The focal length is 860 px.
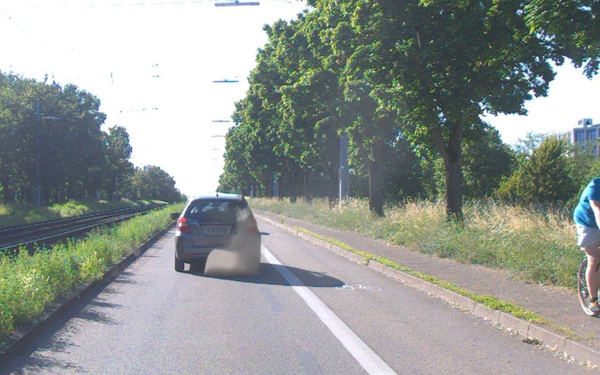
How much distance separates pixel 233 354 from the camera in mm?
8304

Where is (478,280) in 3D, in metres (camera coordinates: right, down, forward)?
(2.95, 1.47, 14.53)

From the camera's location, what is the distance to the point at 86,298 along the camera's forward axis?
12078 millimetres

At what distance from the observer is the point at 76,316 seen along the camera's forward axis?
414 inches

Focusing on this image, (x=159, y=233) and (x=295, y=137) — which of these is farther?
(x=295, y=137)

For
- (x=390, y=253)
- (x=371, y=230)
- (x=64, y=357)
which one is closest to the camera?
(x=64, y=357)

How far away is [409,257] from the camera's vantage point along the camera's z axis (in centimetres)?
1938

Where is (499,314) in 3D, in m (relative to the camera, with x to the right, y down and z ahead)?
(2.55, 1.55, 11.25)

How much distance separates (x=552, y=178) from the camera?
229ft

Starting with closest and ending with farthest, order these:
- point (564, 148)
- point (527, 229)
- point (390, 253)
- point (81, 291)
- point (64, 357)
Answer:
1. point (64, 357)
2. point (81, 291)
3. point (527, 229)
4. point (390, 253)
5. point (564, 148)

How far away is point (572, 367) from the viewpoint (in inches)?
326

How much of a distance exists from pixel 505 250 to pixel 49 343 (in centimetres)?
1073

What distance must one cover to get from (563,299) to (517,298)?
586 millimetres

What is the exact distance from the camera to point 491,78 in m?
24.1

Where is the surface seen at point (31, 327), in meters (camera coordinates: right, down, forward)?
(-2.85, 1.41, 8.88)

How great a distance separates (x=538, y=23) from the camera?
12.8m

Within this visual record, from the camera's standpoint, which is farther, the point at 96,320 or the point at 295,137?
the point at 295,137

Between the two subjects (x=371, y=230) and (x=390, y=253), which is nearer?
(x=390, y=253)

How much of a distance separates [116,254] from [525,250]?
816 centimetres

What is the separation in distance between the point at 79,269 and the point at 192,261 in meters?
3.86

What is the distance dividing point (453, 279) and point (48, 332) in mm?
7666

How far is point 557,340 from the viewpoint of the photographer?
31.0ft

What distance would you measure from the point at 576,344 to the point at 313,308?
151 inches
